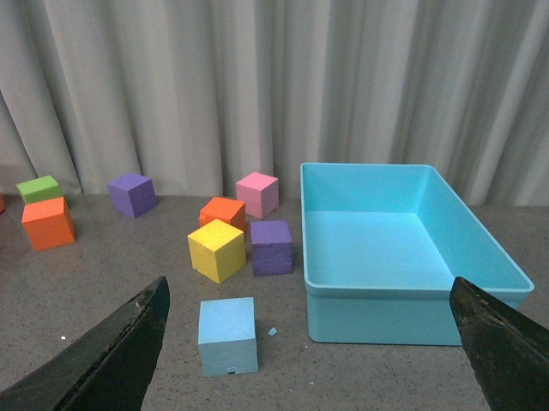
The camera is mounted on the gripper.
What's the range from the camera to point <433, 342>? around 396 mm
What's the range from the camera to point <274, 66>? around 631 mm
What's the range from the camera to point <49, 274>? around 521 mm
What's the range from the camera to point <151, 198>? around 680 mm
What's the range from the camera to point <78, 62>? around 584 mm
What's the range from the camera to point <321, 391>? around 357 mm
